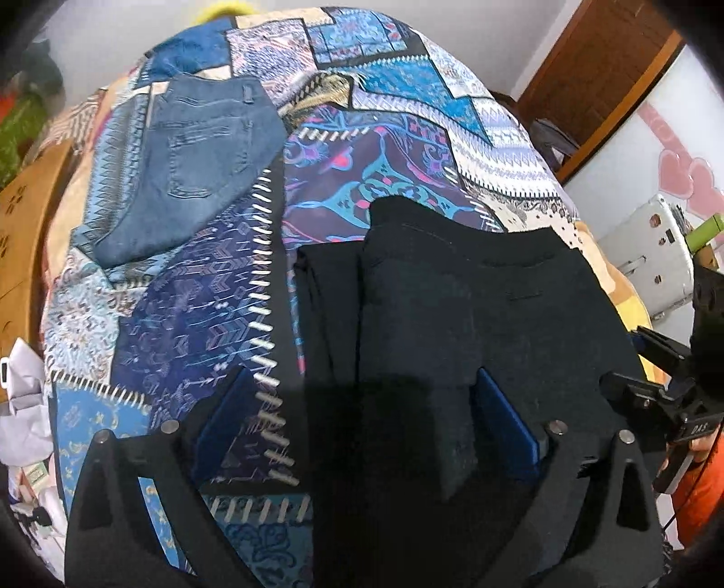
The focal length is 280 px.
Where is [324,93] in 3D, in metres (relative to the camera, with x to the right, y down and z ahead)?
(-0.049, -0.249, 0.283)

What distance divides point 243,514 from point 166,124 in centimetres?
43.6

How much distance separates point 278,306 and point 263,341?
0.02 metres

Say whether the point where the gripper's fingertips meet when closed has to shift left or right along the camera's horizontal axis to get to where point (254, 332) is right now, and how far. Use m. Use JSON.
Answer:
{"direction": "left", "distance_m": 0.059}

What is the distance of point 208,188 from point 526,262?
0.30 m

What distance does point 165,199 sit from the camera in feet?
0.80

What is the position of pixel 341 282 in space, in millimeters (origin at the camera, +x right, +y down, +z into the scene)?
(-10, -5, 132)

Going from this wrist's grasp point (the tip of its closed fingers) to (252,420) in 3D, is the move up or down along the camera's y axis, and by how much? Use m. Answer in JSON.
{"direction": "down", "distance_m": 0.028}

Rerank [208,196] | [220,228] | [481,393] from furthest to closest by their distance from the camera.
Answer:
[208,196] → [220,228] → [481,393]

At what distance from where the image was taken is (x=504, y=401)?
0.08 meters

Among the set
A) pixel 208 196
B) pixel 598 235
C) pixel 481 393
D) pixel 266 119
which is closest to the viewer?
pixel 481 393

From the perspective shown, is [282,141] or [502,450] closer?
[502,450]

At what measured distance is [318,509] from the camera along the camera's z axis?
0.09 meters

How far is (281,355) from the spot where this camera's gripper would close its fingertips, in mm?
41

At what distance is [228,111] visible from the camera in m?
0.30

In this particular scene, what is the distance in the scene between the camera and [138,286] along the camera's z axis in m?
0.21

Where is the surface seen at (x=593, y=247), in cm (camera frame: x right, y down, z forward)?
(37.1, -7.3, 33.3)

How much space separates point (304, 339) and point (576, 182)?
1.57 meters

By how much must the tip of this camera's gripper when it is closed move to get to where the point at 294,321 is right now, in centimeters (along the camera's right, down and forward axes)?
(-3.6, -2.0, 1.3)

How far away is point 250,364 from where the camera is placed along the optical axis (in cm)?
13.4

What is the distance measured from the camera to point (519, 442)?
0.07 metres

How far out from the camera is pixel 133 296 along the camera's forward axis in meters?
0.20

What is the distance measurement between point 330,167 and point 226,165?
15.0 cm

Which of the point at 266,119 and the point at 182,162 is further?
the point at 266,119

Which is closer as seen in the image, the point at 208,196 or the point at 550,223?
the point at 208,196

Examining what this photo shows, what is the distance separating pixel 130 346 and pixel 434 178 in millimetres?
320

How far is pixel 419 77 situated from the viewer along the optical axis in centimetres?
40.7
